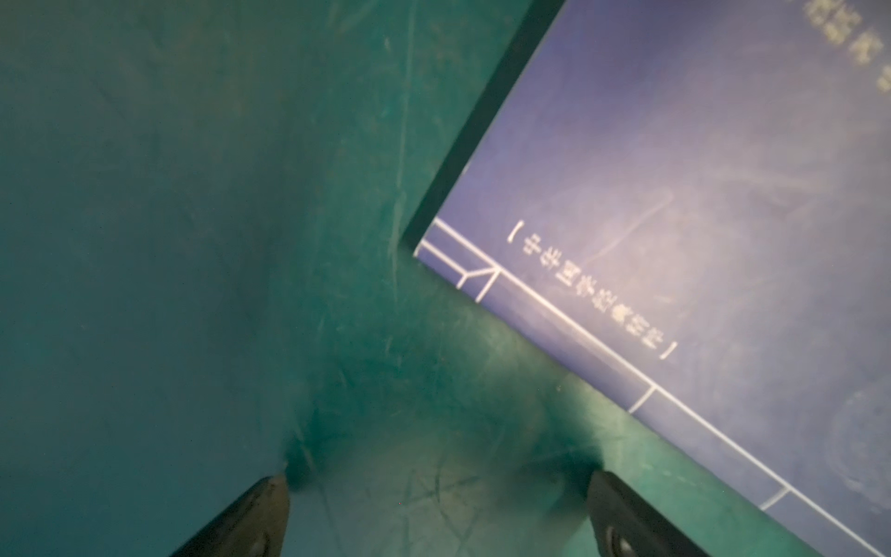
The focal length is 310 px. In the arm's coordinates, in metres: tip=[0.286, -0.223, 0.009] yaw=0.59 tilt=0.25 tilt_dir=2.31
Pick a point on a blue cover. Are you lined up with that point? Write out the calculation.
Blue cover: at (663, 221)
Spot straight below the gripper: (442, 463)
Error right in the image ≈ 0.052 m
Error up in the image ≈ 0.067 m
Image right, in the arm's axes = (cos(yaw), sin(yaw)) = (cos(0.59), sin(0.59)) = (0.831, 0.556)
Image up, in the arm's axes = (-sin(yaw), cos(yaw)) = (-0.556, 0.831)
Move = error right · image right + error up · image up = 0.052 · (0.831, 0.556) + 0.067 · (-0.556, 0.831) = (0.006, 0.085) m
Target = tip + move = (0.286, -0.223) + (0.006, 0.085) = (0.292, -0.138) m
Distance to move = √(0.006² + 0.085²) = 0.085 m
Lined up (within 0.02 m)? 0.085 ≥ 0.02, so no
